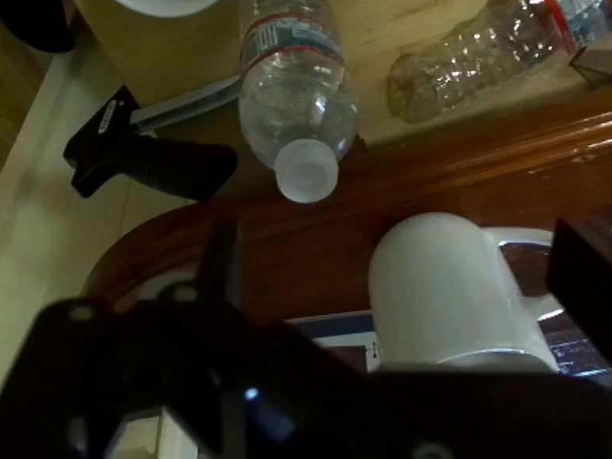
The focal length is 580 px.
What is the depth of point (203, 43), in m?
0.425
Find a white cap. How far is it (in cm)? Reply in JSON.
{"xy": [306, 166], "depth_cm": 25.5}
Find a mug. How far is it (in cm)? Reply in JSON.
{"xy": [456, 318], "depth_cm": 27.2}
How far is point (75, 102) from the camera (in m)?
0.889
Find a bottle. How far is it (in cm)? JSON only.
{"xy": [296, 99], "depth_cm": 27.7}
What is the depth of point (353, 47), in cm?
43.6
